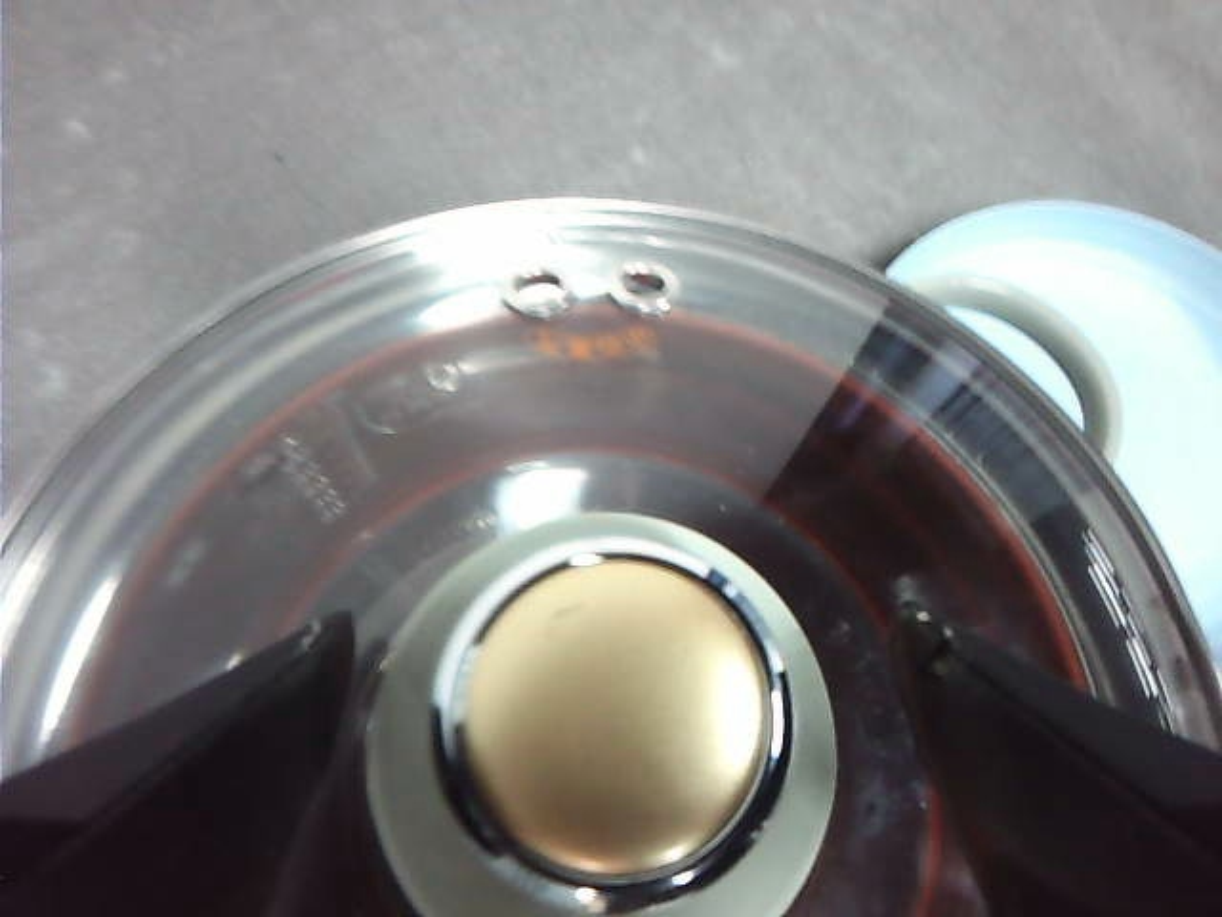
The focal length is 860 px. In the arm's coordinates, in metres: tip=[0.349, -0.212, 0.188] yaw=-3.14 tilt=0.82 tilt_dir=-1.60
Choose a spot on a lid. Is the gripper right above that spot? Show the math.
Lid: at (621, 469)
Spot straight below the gripper: (624, 634)
Gap right in the picture ≈ 0.001 m
Gap up in the picture ≈ 0.060 m
Picture right, in the arm's axes = (cos(yaw), sin(yaw)) = (cos(-3.14), sin(-3.14)) = (-1.000, -0.002)
Picture up, in the arm's axes = (-sin(yaw), cos(yaw)) = (0.002, -1.000)
Move = gap right * picture right + gap up * picture up = 0.001 * (-1.000, -0.002) + 0.060 * (0.002, -1.000) = (-0.001, -0.060) m
Target = tip + move = (0.349, -0.212) + (-0.001, -0.060) = (0.348, -0.272) m
Distance to move = sqrt((-0.001)^2 + (-0.060)^2) = 0.060 m
Lined up (within 0.02 m)? 0.060 >= 0.02, so no
